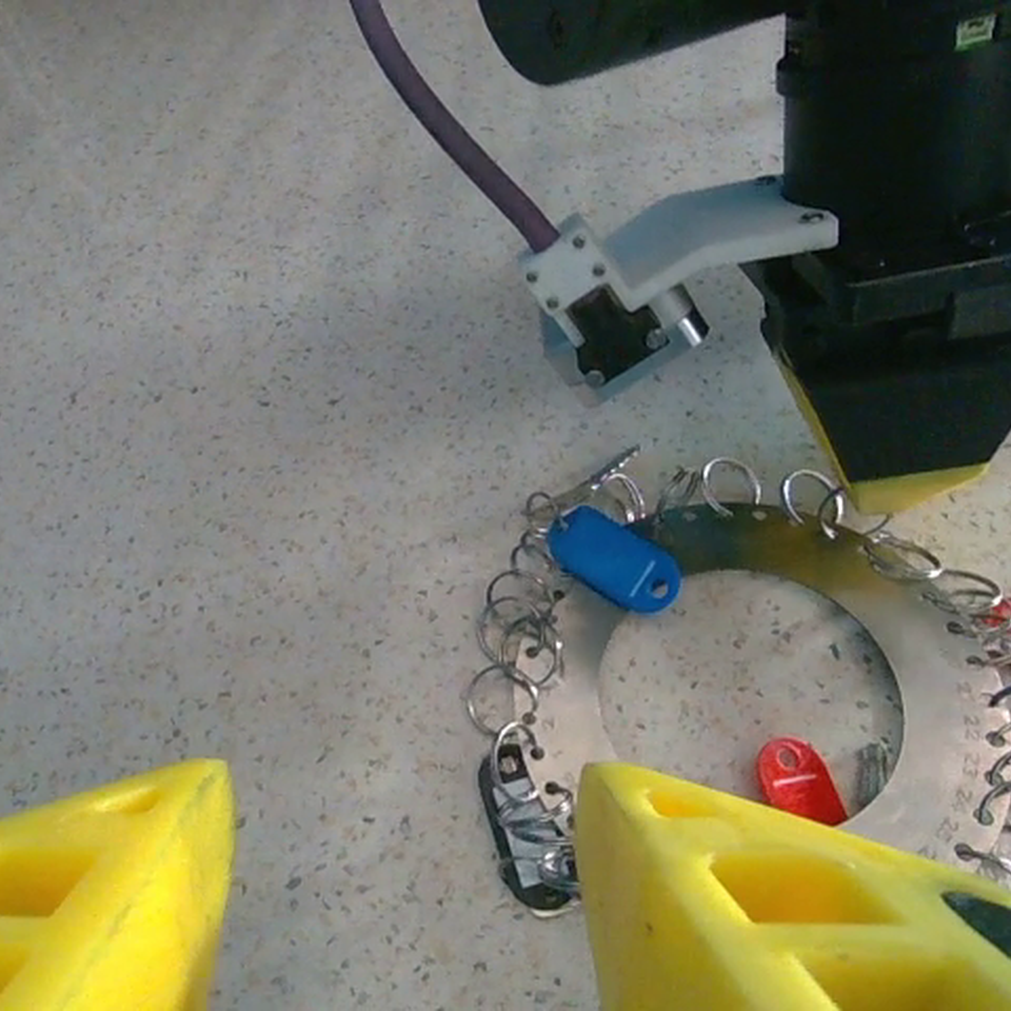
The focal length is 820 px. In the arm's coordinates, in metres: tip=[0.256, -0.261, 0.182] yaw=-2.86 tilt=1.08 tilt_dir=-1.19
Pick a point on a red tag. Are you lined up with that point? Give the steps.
Red tag: at (793, 774)
Going straight down, the gripper lands at: (515, 956)
Error right in the image ≈ 0.085 m
Error up in the image ≈ 0.045 m
Image right, in the arm's axes = (cos(yaw), sin(yaw)) = (cos(-2.86), sin(-2.86)) = (-0.961, -0.278)
Image up, in the arm's axes = (-sin(yaw), cos(yaw)) = (0.278, -0.961)
Move = error right · image right + error up · image up = 0.085 · (-0.961, -0.278) + 0.045 · (0.278, -0.961) = (-0.069, -0.067) m
Goal = tip + move = (0.256, -0.261) + (-0.069, -0.067) = (0.187, -0.328) m
Distance to move = √((-0.069)² + (-0.067)²) = 0.096 m
Lined up (within 0.02 m)? 0.096 ≥ 0.02, so no
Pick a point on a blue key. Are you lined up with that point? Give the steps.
Blue key: at (624, 567)
Going straight down, the gripper lands at: (515, 956)
Error right in the image ≈ 0.046 m
Error up in the image ≈ 0.112 m
Image right, in the arm's axes = (cos(yaw), sin(yaw)) = (cos(-2.86), sin(-2.86)) = (-0.961, -0.278)
Image up, in the arm's axes = (-sin(yaw), cos(yaw)) = (0.278, -0.961)
Move = error right · image right + error up · image up = 0.046 · (-0.961, -0.278) + 0.112 · (0.278, -0.961) = (-0.013, -0.120) m
Goal = tip + move = (0.256, -0.261) + (-0.013, -0.120) = (0.243, -0.381) m
Distance to move = √((-0.013)² + (-0.120)²) = 0.121 m
Lined up (within 0.02 m)? 0.121 ≥ 0.02, so no
